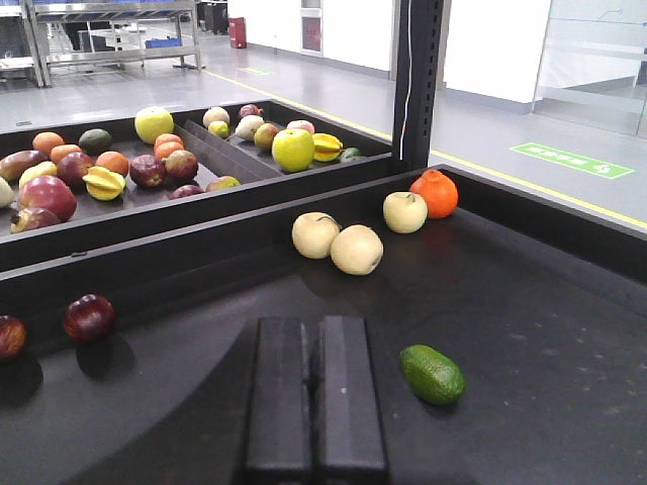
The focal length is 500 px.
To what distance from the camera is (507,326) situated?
686mm

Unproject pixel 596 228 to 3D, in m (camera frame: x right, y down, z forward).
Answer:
(0.470, 0.015, 0.825)

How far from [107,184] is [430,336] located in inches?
30.18

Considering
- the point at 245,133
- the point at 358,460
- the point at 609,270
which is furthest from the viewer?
the point at 245,133

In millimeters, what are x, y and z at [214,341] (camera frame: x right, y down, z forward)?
(-131, 164, 673)

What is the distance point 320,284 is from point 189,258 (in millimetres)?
226

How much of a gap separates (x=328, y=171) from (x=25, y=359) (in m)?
0.651

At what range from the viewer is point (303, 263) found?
2.818 feet

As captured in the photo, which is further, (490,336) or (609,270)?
(609,270)

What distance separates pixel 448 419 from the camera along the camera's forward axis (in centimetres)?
54.1

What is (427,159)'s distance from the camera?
1099mm

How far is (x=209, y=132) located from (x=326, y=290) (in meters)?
0.807

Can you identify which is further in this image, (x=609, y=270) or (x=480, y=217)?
(x=480, y=217)

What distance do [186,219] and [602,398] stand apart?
699 millimetres

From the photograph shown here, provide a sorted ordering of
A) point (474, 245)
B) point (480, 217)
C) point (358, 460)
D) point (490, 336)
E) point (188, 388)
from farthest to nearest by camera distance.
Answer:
point (480, 217) → point (474, 245) → point (490, 336) → point (188, 388) → point (358, 460)

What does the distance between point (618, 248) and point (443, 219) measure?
30.8cm

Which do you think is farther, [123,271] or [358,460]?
[123,271]

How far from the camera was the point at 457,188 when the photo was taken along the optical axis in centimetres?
106.0

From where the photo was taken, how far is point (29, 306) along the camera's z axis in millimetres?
719

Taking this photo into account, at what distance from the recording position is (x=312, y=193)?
1.067m

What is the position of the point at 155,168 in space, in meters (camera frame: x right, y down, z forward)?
(-0.360, -0.119, 1.147)

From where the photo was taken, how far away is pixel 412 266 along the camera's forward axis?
0.841 m

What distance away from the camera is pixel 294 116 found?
158.4 centimetres
